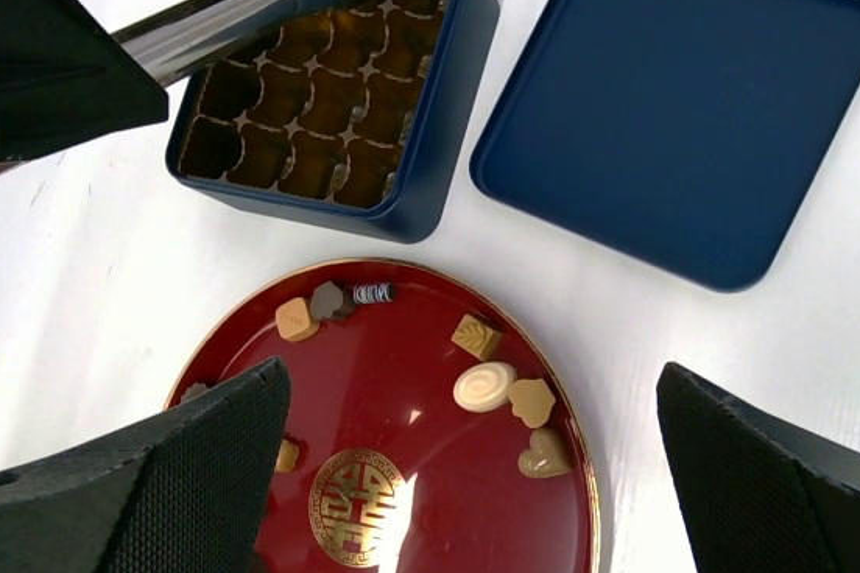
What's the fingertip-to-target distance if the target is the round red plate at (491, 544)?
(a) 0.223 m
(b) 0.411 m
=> (a)
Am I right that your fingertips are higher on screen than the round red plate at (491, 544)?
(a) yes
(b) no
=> (a)
